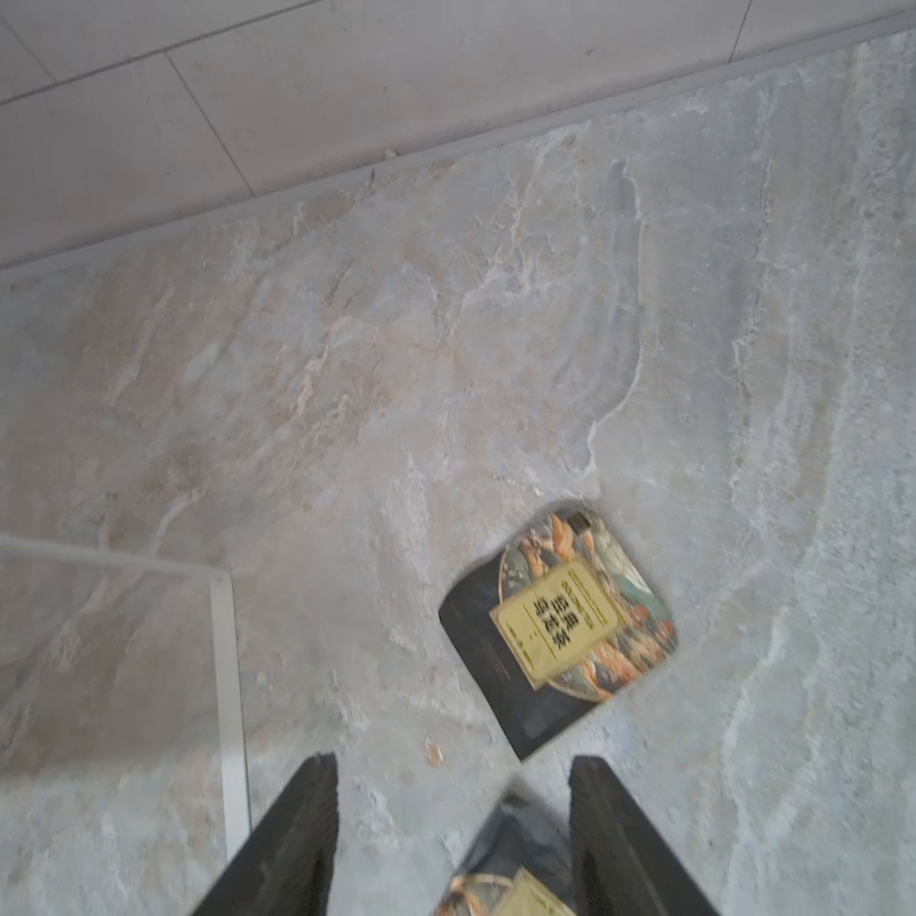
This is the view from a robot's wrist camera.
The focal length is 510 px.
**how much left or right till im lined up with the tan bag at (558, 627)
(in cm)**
right: 4.9

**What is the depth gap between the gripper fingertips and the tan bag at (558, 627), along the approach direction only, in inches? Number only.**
5.0

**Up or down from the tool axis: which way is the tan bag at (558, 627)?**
down

